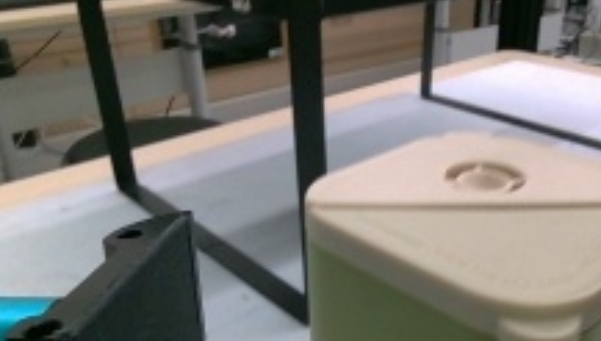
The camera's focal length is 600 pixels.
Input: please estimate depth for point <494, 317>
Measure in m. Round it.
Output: The camera is 0.08 m from point <494, 317>.
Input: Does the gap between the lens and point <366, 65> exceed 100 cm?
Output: Yes.
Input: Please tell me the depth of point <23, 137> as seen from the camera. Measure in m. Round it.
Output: 2.49 m from the camera.
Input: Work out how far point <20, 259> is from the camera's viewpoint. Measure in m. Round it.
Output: It's roughly 0.36 m from the lens.
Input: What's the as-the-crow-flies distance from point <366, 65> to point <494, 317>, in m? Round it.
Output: They're about 3.42 m apart.
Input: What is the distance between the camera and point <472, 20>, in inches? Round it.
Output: 133 in.
